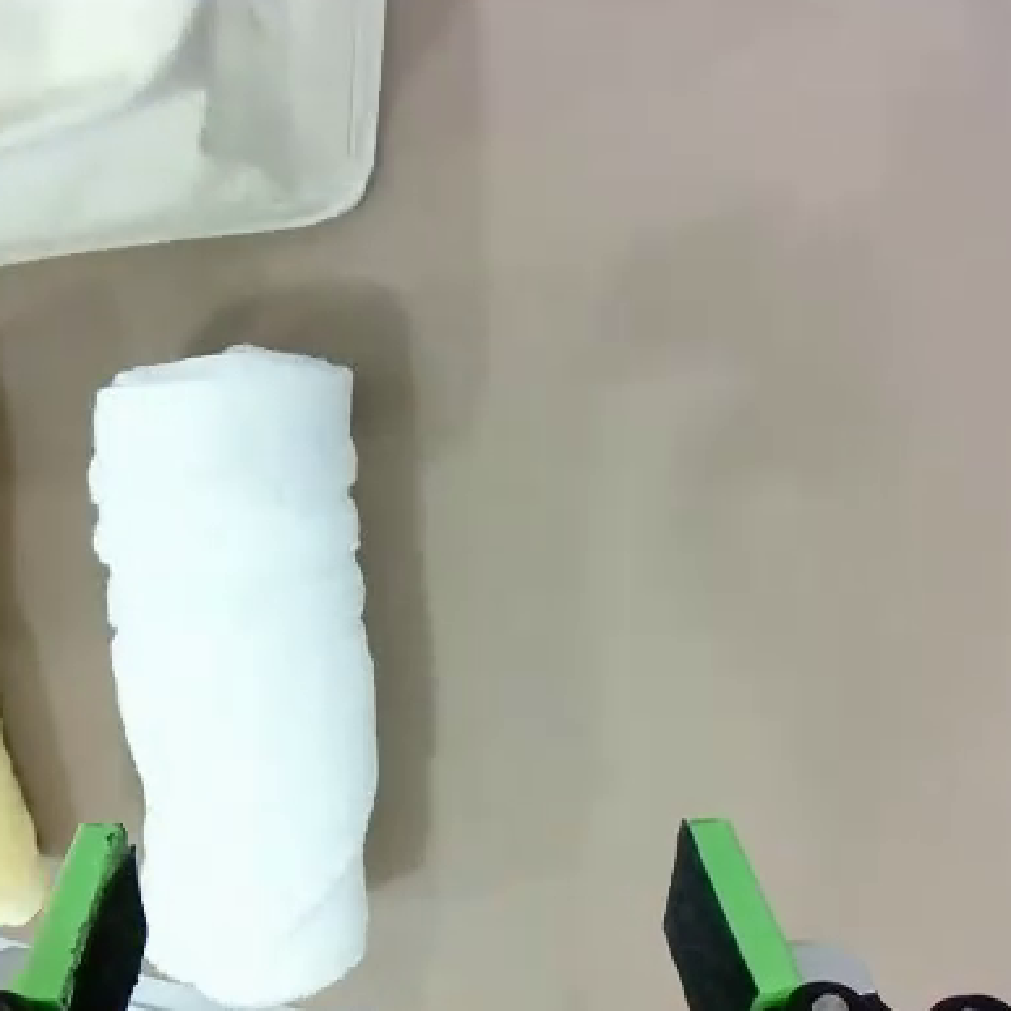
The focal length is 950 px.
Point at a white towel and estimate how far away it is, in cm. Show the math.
Pixel: (236, 751)
Edges: (115, 686), (375, 667)
Size in the image = √((375 − 115)² + (686 − 667)²) = 261 px
Real size ≈ 8.2 cm
Depth = focal length × real size / size in the image = 950 × 8.2 / 261 = 29.8 cm
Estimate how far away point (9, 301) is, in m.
0.342
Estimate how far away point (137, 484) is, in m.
0.264
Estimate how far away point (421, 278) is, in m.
0.299
